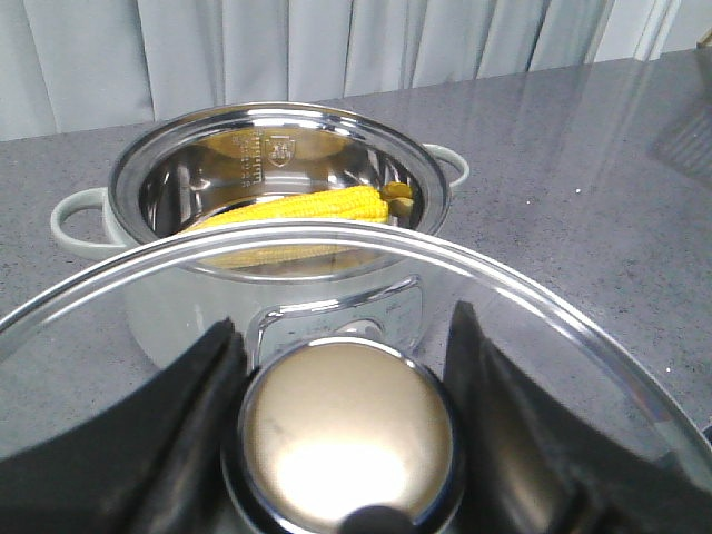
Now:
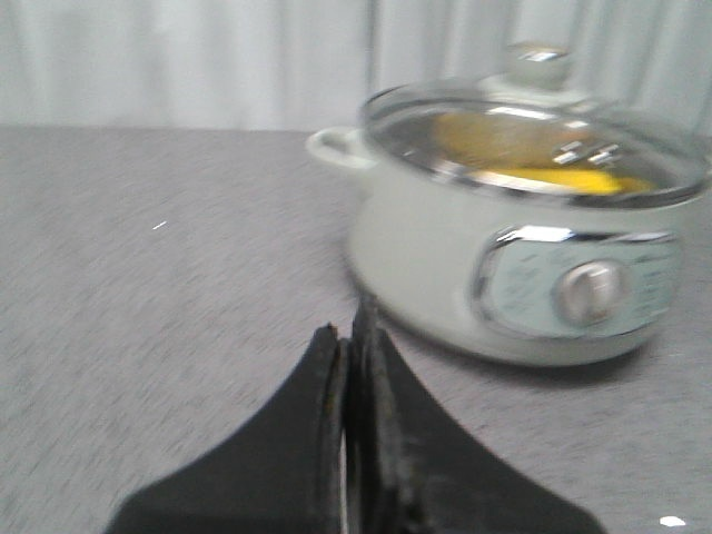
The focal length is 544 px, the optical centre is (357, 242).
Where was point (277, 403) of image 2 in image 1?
on the gripper
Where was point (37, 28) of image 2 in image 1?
out of view
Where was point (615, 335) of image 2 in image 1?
hidden
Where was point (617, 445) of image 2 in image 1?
hidden
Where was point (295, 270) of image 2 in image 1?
[76, 338]
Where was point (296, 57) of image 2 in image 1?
[41, 56]
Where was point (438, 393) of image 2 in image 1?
hidden
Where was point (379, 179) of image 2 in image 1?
hidden
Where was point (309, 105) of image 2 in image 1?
[72, 105]
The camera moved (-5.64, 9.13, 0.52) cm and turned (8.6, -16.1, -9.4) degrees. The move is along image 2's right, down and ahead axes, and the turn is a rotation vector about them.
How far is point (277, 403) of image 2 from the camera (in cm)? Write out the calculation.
In image 1: it moves with the camera, so can't triangulate
Depth by eye ≈ 8.6 cm
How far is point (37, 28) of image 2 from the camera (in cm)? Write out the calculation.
In image 1: out of view, so can't triangulate
Depth by eye ≈ 64.6 cm
